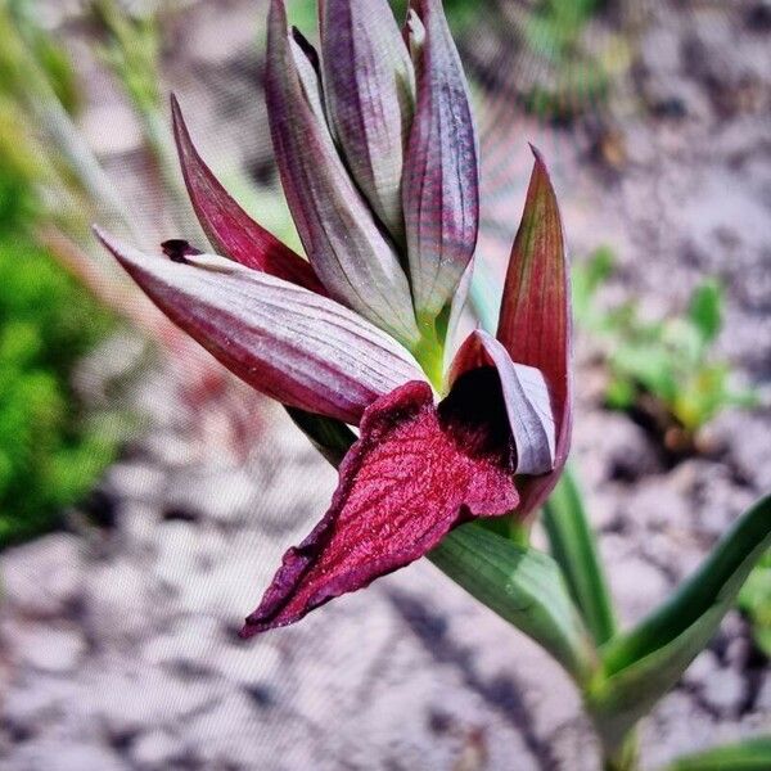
Query: I'm curious how long the maroon petal seen at 541,315 is. Measure in cm. Just the number.
Result: 3.2
Query: how far the green leaf seen at 578,557 from the long narrow leaf seen at 675,630
Measure in cm. Just the number.
Result: 2.2
